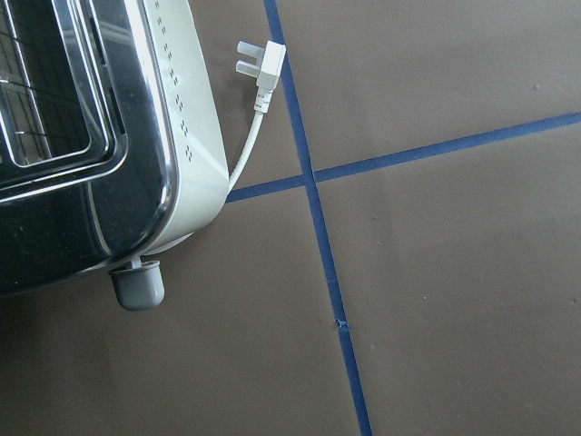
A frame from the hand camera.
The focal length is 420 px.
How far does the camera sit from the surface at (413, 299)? 0.37 meters
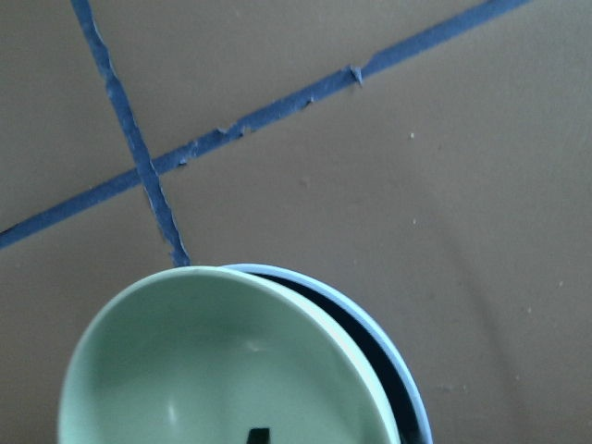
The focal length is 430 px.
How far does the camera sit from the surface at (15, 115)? 0.25 meters
